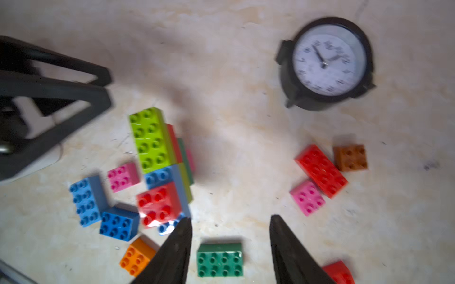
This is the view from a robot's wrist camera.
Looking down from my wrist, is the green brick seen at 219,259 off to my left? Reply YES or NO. YES
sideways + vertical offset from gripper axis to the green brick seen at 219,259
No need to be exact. Go 1 cm left and 15 cm down.
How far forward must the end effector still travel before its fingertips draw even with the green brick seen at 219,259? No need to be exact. The green brick seen at 219,259: 6 cm.
